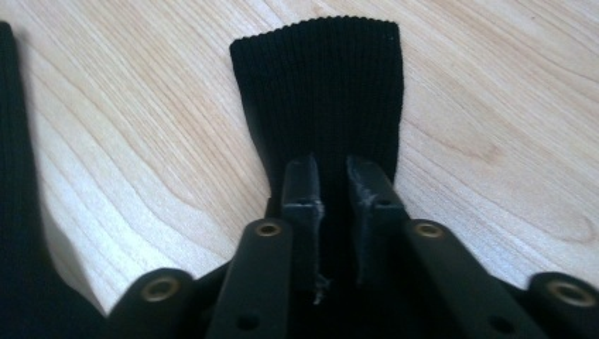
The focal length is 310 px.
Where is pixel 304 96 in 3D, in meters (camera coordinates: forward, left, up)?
(0.109, -0.002, 0.026)

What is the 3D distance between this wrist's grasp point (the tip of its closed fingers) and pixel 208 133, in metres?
0.051

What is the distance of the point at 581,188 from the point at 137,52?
187mm

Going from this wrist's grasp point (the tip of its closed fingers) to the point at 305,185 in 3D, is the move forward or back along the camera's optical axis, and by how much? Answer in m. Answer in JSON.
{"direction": "back", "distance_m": 0.029}

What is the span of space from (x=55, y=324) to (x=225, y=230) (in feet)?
0.198

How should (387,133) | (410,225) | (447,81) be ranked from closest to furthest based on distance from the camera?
(410,225) → (387,133) → (447,81)

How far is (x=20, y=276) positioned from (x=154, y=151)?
0.061 metres

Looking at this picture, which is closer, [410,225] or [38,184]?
[410,225]

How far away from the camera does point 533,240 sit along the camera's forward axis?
4.30 inches

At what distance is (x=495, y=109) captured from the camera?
12.4cm

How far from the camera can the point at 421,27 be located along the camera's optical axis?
136 millimetres

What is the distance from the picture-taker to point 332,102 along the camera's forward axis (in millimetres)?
108

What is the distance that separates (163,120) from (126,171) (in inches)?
0.96

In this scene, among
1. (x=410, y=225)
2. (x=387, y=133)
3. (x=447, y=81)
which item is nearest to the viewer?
(x=410, y=225)

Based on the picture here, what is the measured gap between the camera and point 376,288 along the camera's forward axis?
3.21 inches

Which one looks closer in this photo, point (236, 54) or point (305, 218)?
point (305, 218)

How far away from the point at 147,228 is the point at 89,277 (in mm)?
25

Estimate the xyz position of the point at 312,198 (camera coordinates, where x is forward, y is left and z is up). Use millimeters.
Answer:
(77, -3, -7)

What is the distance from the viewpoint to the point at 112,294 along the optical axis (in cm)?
10.6

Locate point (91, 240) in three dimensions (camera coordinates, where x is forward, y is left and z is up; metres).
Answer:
(0.112, 0.076, -0.026)

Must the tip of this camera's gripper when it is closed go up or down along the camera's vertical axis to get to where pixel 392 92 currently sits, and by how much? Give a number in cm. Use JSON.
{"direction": "up", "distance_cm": 3.4}

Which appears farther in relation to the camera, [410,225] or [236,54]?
[236,54]

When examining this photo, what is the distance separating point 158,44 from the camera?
13.5 cm

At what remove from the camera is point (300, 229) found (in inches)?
2.97

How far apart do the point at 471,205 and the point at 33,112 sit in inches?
7.02

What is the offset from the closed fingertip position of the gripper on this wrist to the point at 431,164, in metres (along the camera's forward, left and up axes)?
(0.006, -0.042, 0.008)

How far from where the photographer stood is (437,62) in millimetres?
131
